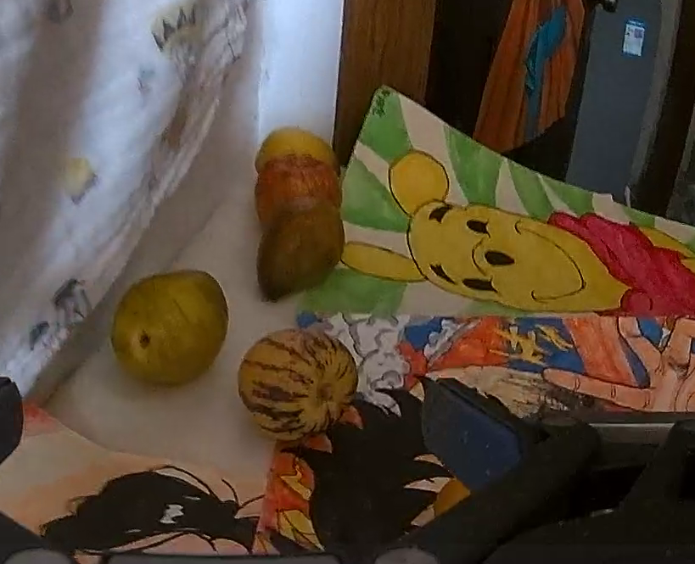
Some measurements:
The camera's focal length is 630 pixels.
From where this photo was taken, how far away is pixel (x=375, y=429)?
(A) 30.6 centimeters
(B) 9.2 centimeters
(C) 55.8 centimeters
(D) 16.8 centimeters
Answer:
A
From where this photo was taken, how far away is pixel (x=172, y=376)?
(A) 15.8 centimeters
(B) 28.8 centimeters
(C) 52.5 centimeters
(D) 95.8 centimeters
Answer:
B
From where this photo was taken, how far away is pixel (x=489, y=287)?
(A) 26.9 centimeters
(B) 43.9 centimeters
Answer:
B
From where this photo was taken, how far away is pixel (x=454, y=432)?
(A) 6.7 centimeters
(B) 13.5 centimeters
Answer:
B
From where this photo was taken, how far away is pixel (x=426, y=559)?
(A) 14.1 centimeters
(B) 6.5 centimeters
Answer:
B
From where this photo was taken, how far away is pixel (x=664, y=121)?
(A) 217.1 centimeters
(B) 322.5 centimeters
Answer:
A
